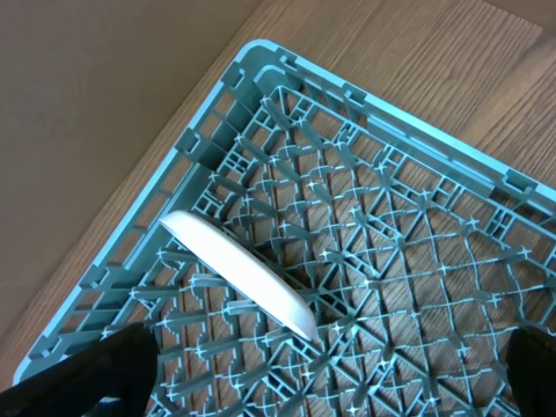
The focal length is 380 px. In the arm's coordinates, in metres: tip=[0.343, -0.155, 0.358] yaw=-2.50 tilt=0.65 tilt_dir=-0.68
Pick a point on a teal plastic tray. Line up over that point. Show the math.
Teal plastic tray: at (433, 250)
Going straight down, the gripper lands at: (390, 296)
Gap right in the picture ≈ 0.052 m
Gap up in the picture ≈ 0.052 m
Picture right, in the arm's axes = (cos(yaw), sin(yaw)) = (cos(-2.50), sin(-2.50)) = (-0.801, -0.598)
Picture up, in the arm's axes = (-sin(yaw), cos(yaw)) = (0.598, -0.801)
Move = gap right · picture right + gap up · picture up = 0.052 · (-0.801, -0.598) + 0.052 · (0.598, -0.801) = (-0.011, -0.073) m
Goal = tip + move = (0.343, -0.155) + (-0.011, -0.073) = (0.332, -0.228) m
Length of the move = √((-0.011)² + (-0.073)²) = 0.074 m
Lined up before the move (within 0.02 m)? 0.074 ≥ 0.02, so no
